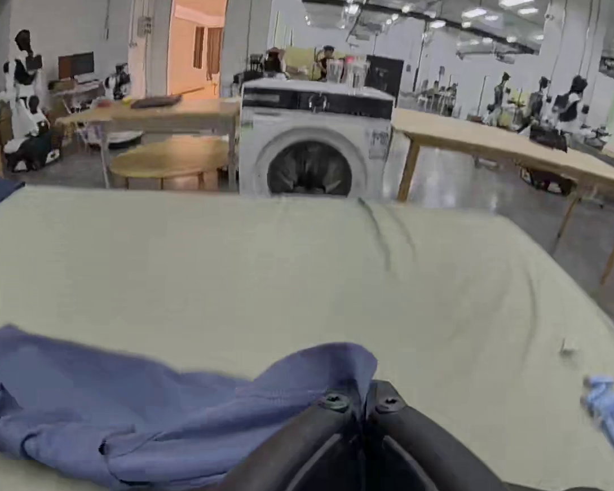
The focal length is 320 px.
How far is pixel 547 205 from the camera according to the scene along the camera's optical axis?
9.026 ft

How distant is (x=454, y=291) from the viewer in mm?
538

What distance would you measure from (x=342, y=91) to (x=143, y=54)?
18.890 ft

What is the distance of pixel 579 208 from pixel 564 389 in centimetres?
379.9

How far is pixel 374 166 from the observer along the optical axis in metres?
1.232

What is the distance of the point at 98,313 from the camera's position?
17.37 inches

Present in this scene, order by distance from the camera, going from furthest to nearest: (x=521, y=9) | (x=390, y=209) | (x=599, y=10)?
(x=521, y=9) > (x=599, y=10) > (x=390, y=209)

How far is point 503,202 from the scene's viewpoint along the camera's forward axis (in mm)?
2706

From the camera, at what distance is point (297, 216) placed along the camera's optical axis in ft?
2.538

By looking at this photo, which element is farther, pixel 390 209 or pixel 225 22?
pixel 225 22

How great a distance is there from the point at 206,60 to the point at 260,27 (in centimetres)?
138.9

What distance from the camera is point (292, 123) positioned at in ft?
3.770

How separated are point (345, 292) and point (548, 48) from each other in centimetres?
688.1

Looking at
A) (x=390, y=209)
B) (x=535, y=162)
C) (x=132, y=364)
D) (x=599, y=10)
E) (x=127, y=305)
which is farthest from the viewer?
(x=599, y=10)

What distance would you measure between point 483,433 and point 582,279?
2048 mm

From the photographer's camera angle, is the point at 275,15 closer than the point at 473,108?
Yes

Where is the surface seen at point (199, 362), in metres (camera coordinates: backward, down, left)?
(-0.389, 0.149, 0.143)

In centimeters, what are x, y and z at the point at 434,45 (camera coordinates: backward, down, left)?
(-602.4, -464.7, -275.2)

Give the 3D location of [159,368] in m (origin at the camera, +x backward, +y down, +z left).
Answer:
(-0.368, 0.154, 0.192)

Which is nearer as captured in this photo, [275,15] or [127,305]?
[127,305]

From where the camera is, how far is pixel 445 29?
18.894 ft

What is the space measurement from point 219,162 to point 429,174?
2506 millimetres

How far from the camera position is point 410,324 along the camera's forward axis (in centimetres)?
46.4
